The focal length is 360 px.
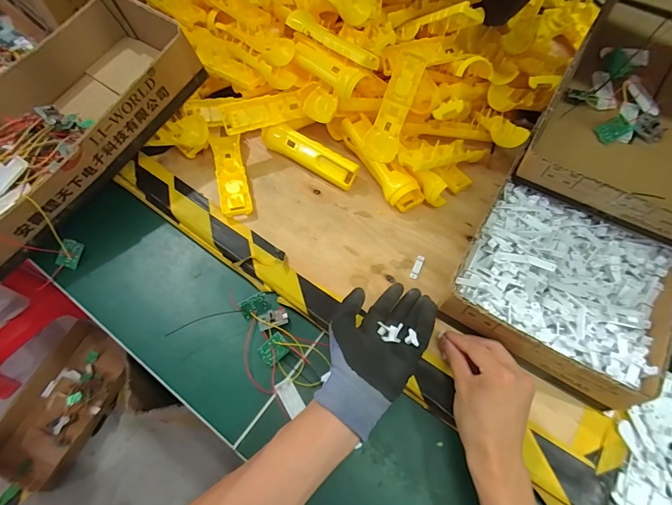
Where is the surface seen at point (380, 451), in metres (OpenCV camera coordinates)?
(0.048, 0.214, 0.390)

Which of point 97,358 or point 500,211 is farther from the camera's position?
point 97,358

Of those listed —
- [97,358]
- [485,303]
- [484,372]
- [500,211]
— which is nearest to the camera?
[484,372]

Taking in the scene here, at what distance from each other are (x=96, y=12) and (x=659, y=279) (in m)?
0.882

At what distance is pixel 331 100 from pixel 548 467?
53.1cm

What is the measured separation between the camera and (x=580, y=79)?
49.8 centimetres

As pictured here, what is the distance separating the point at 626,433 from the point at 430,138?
18.14 inches

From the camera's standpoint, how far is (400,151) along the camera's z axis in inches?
20.19

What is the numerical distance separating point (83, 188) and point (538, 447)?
0.632m

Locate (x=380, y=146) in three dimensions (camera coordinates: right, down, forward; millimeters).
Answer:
(65, -156, 535)

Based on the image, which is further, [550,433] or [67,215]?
[67,215]

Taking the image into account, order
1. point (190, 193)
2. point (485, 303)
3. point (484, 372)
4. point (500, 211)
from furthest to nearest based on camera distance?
1. point (190, 193)
2. point (500, 211)
3. point (485, 303)
4. point (484, 372)

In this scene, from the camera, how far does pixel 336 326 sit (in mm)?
372

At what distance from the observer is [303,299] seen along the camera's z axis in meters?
0.459

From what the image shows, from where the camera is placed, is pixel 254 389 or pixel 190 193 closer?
pixel 254 389

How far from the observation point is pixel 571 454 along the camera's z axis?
37.7 centimetres

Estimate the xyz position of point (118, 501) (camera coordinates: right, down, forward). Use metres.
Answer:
(-0.579, 0.662, 0.964)

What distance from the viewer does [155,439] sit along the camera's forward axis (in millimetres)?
1048

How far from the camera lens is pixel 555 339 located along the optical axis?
40.1 centimetres

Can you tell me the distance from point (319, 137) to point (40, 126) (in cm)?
39.6

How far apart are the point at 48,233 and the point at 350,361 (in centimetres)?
44.1

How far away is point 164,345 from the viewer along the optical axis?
1.449 ft

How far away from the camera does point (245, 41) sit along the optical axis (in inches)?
23.54
